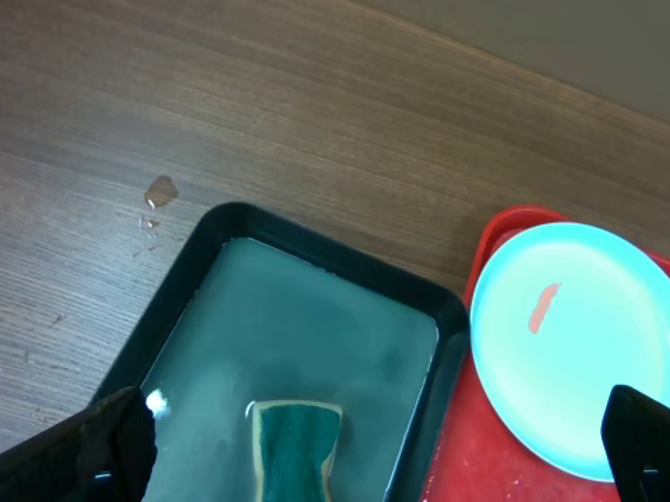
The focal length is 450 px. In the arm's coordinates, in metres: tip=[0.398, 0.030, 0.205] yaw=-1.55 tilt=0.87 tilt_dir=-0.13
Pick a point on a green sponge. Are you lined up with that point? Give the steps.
Green sponge: at (296, 424)
Going straight down, the gripper lands at: (320, 429)
Error right in the image ~ -0.014 m
Error up in the image ~ 0.002 m
Image right, in the arm's axes = (cos(yaw), sin(yaw)) = (cos(-1.55), sin(-1.55)) = (0.021, -1.000)
Image up, in the arm's axes = (-sin(yaw), cos(yaw)) = (1.000, 0.021)
Move = error right * image right + error up * image up = -0.014 * (0.021, -1.000) + 0.002 * (1.000, 0.021) = (0.002, 0.014) m
Target = tip + move = (0.398, 0.030) + (0.002, 0.014) = (0.400, 0.044) m
Distance to move = sqrt(0.002**2 + 0.014**2) = 0.014 m
Lined up (within 0.02 m)? 0.014 < 0.02, so yes
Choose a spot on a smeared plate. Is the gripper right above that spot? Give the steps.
Smeared plate: at (571, 285)
Going straight down, the gripper lands at: (320, 429)
Error right in the image ~ 0.192 m
Error up in the image ~ 0.110 m
Image right, in the arm's axes = (cos(yaw), sin(yaw)) = (cos(-1.55), sin(-1.55)) = (0.021, -1.000)
Image up, in the arm's axes = (-sin(yaw), cos(yaw)) = (1.000, 0.021)
Move = error right * image right + error up * image up = 0.192 * (0.021, -1.000) + 0.110 * (1.000, 0.021) = (0.114, -0.190) m
Target = tip + move = (0.398, 0.030) + (0.114, -0.190) = (0.512, -0.160) m
Distance to move = sqrt(0.114**2 + (-0.190)**2) = 0.222 m
Lined up (within 0.02 m)? 0.222 >= 0.02, so no
